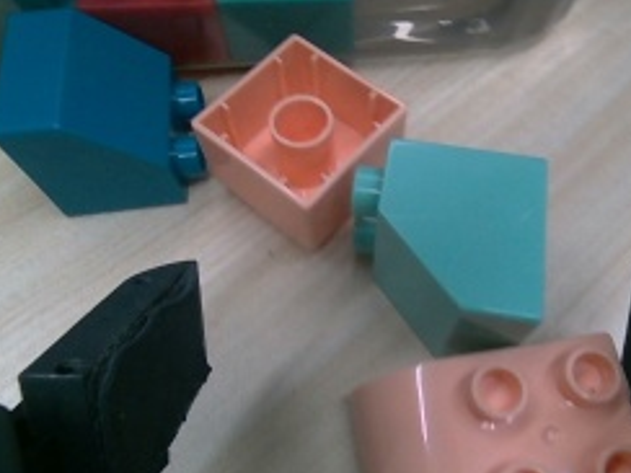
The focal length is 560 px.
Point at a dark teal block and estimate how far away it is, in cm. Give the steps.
Position in the image: (81, 107)
Opposite edges: (70, 10), (93, 210)
Apparent size = √((93 − 70)² + (210 − 10)²) = 201 px
Actual size ≈ 4.2 cm
Distance = focal length × actual size ÷ apparent size = 560 × 4.2 ÷ 201 = 11.7 cm
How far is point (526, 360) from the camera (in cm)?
9.7
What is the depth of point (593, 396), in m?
0.093
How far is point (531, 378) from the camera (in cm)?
9.6
